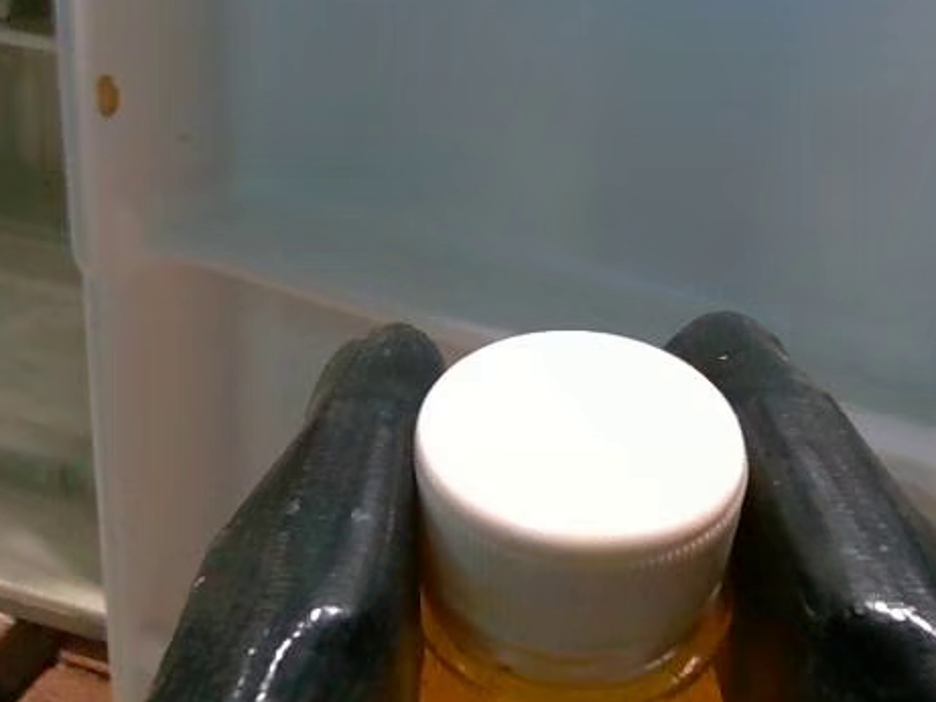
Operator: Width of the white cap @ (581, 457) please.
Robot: It's about 2.5 cm across.
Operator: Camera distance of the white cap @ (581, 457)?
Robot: It's about 6.6 cm away.
